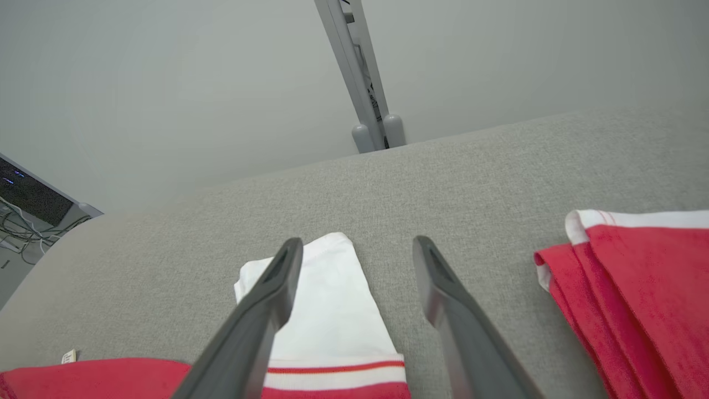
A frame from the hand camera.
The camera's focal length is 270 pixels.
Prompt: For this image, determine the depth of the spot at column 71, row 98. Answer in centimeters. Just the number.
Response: 57.3

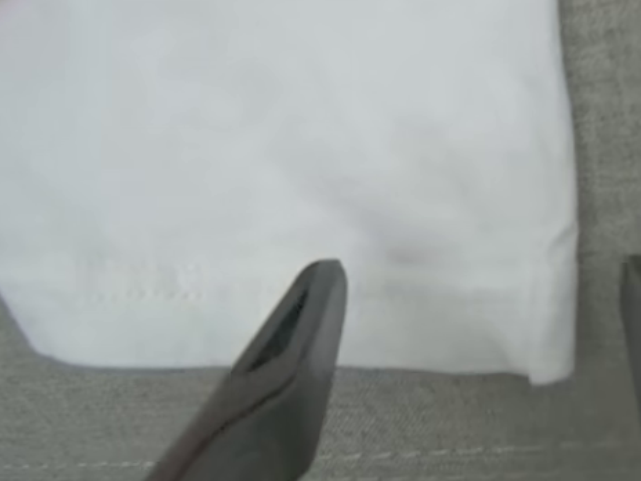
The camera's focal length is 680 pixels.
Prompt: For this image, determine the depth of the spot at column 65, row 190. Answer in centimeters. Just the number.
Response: 16.0

